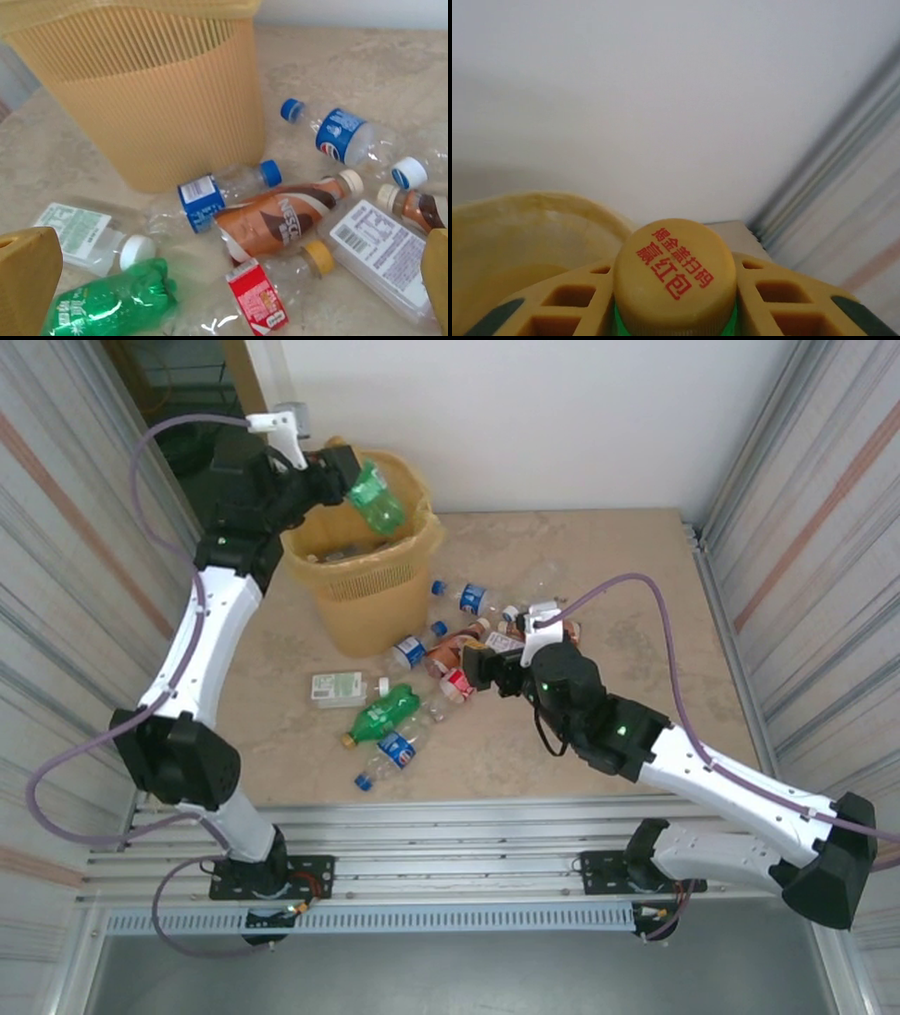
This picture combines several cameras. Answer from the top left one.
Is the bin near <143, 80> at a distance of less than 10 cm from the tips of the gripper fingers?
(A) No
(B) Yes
(A) No
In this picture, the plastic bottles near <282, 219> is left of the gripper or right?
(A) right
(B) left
(A) right
